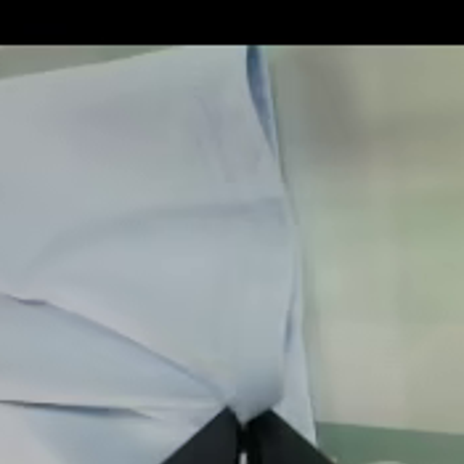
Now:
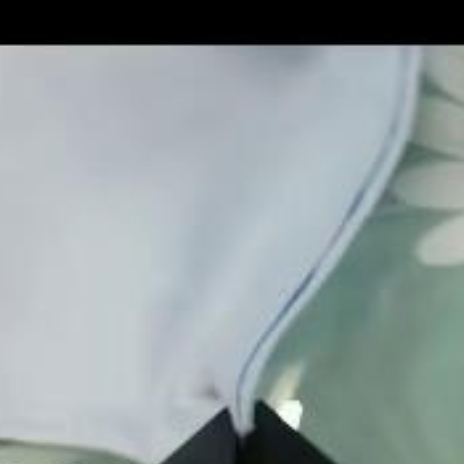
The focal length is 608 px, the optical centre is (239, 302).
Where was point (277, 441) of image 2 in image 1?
on the gripper
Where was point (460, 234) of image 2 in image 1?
out of view
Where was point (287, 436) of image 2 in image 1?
on the gripper
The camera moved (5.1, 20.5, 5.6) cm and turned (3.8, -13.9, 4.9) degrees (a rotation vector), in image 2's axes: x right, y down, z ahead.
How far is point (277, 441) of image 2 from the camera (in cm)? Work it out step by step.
Same point in image 1: it moves with the camera, so can't triangulate
Depth by eye ≈ 15.8 cm
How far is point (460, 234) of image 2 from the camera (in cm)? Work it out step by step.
Same point in image 1: out of view, so can't triangulate
Depth by eye ≈ 18.9 cm
